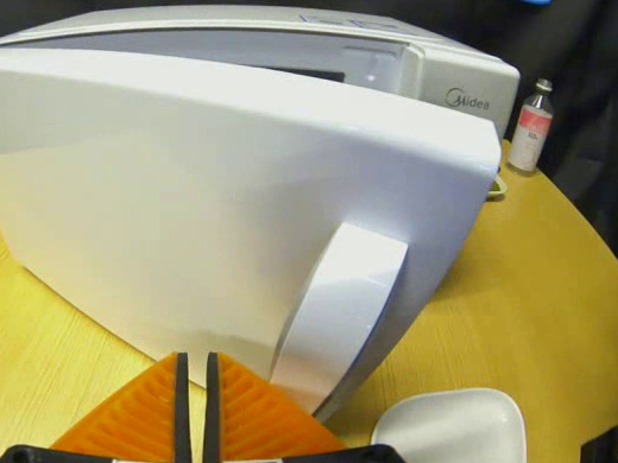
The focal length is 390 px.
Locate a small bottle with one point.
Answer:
(533, 125)

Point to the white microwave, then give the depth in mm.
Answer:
(197, 204), 131 mm

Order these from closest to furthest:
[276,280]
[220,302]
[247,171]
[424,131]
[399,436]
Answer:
[424,131] < [247,171] < [276,280] < [220,302] < [399,436]

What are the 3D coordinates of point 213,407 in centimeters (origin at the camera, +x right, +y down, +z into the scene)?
(-2.5, 6.3, 10.4)

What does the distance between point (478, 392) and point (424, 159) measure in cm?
26.0

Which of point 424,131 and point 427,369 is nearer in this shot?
point 424,131

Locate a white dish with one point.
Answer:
[459,448]

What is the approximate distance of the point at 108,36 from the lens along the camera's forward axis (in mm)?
185

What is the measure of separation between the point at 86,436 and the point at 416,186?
11.6 cm

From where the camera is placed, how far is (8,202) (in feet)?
0.702

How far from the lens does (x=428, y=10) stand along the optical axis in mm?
535

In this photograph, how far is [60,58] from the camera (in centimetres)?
12.3

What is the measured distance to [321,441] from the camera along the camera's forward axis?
0.305 ft

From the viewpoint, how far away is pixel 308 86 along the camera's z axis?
103 millimetres

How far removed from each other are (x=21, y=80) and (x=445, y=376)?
36.4 centimetres

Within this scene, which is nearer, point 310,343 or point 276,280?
point 310,343

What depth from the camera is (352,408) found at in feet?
0.822

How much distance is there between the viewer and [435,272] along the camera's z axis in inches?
4.36

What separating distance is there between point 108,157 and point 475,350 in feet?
1.073

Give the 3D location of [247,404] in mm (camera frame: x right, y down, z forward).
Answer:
(-16, 63, 109)
